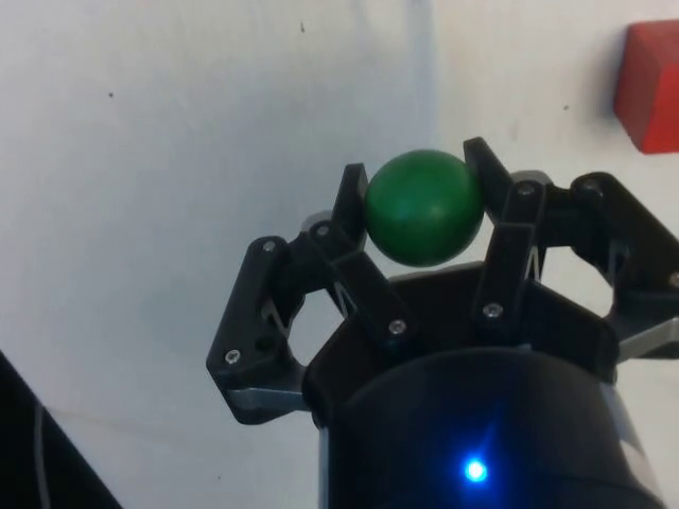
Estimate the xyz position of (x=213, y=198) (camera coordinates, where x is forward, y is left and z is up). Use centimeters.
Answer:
(41.1, 8.1, 4.3)

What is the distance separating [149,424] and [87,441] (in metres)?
0.07

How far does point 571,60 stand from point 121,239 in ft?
0.98

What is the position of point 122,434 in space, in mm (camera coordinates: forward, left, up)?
(593, 200, -154)

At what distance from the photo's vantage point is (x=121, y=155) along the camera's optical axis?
15.37 inches

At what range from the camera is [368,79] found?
352mm

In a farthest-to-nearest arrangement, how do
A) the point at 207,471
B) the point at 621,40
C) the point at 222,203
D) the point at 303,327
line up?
the point at 207,471 > the point at 303,327 > the point at 222,203 > the point at 621,40

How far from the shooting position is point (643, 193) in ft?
1.30

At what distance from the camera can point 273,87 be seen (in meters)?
0.36

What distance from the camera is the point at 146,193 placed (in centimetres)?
40.9

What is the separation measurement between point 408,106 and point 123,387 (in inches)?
13.61

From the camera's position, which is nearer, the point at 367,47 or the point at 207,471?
the point at 367,47

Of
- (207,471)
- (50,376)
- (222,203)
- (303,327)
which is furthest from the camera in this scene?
(207,471)

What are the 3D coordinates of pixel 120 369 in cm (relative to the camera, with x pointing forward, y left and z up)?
(53.0, 18.1, -8.5)

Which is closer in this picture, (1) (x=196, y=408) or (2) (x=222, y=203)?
(2) (x=222, y=203)

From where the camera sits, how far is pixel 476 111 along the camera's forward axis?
1.192 ft

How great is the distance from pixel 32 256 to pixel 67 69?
15.0 centimetres

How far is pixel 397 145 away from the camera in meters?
0.38

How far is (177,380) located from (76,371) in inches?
3.19

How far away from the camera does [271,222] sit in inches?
16.59

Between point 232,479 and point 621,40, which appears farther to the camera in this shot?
point 232,479

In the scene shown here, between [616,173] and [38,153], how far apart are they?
1.137 feet

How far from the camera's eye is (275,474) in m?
0.63
